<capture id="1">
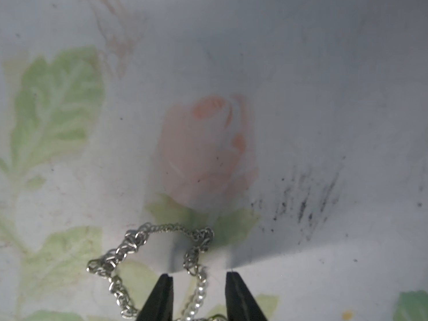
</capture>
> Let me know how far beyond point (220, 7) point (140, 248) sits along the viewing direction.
Point (140, 248) is farther from the camera than point (220, 7) by 20 mm.
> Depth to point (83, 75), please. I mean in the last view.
Point (83, 75) lies at roughly 70 mm from the camera.
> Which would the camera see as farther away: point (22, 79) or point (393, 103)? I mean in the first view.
Of the pair point (22, 79) and point (393, 103), the one farther out is point (393, 103).
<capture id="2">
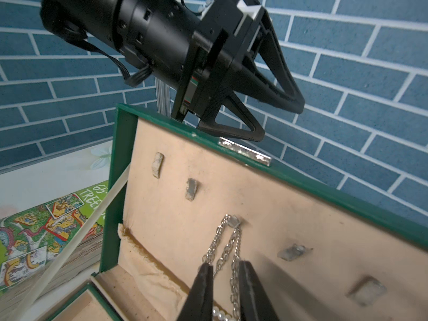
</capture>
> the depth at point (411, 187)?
The estimated depth of point (411, 187) from the camera is 268 mm.
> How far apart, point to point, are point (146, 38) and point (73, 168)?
The direct distance between point (146, 38) and point (73, 168) works out to 364 mm.
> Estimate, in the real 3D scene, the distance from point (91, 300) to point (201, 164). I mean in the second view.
Point (91, 300) and point (201, 164) are 169 mm apart.
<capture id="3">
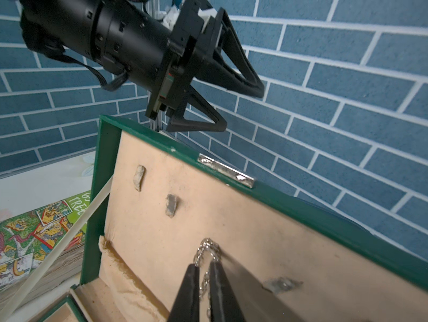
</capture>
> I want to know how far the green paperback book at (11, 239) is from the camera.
The green paperback book at (11, 239) appears at a camera distance of 217 mm.
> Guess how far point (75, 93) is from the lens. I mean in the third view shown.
The image puts point (75, 93) at a depth of 438 mm.
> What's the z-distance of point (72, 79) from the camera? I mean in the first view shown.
The camera sees point (72, 79) at a depth of 70 mm.
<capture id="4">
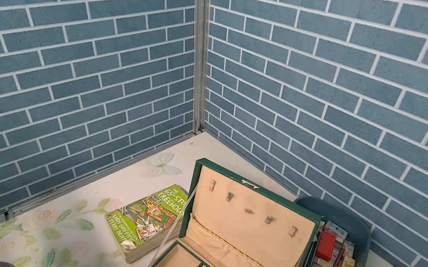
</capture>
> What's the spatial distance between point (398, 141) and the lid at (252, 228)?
The distance of point (398, 141) from the lid at (252, 228) is about 327 mm.
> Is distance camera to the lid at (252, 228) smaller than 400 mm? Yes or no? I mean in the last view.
no
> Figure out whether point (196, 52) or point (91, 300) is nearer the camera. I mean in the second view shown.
Of the two, point (91, 300) and point (196, 52), the one nearest the camera is point (196, 52).
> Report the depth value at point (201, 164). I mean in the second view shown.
The z-distance from the camera to point (201, 164) is 131 mm.
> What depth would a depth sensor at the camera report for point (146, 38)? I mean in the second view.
The z-distance from the camera to point (146, 38) is 141 mm.
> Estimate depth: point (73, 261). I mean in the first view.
As far as I can tell, point (73, 261) is 91 mm from the camera.
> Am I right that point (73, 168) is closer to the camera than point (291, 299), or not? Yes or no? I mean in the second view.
no
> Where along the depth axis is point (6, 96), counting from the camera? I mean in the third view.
As far as I can tell, point (6, 96) is 347 mm from the camera.
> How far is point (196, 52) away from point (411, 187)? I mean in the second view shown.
The segment joining point (196, 52) and point (411, 187) has a length of 369 mm.
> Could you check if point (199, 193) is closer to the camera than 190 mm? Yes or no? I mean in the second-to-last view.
yes
